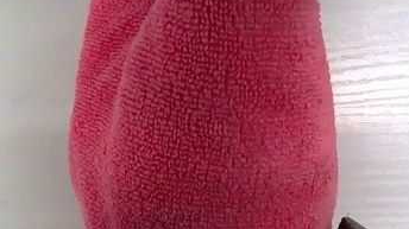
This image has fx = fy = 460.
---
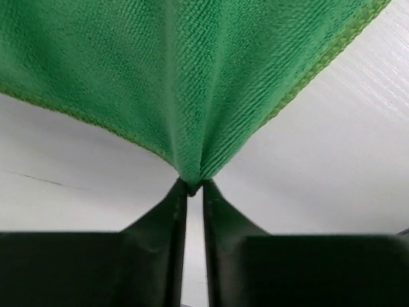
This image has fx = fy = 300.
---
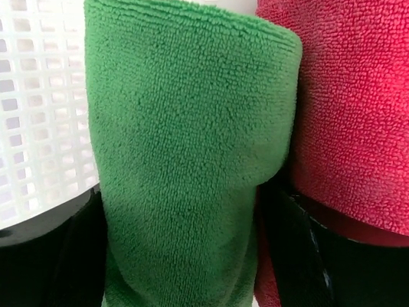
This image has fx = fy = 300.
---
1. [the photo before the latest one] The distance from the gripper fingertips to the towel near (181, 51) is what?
Roughly 6.7 cm.
